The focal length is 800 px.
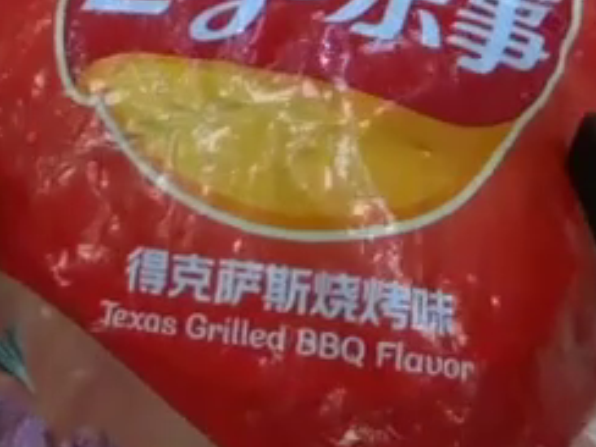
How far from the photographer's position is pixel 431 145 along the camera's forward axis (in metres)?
0.12

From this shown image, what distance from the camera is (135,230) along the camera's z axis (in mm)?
110

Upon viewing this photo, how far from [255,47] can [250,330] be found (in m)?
0.04

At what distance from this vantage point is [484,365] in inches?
4.44

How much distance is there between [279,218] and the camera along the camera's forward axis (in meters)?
0.11

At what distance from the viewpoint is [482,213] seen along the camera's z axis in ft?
0.39

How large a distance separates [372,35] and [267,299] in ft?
0.14

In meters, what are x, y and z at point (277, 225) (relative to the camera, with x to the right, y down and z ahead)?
(-0.003, 0.000, 0.111)

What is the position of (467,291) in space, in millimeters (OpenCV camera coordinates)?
(23, 9, 115)

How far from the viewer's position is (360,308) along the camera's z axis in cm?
11.2

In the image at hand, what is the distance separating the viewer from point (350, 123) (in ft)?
0.38

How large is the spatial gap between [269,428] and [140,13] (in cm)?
6.3

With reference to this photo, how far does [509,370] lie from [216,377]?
0.04 m

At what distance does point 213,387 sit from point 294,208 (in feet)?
0.09

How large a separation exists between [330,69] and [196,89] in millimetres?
20

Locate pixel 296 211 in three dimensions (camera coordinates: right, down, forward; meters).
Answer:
(0.000, -0.002, 0.112)

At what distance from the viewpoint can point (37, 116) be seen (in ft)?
0.38

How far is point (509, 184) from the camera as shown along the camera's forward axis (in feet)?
0.39
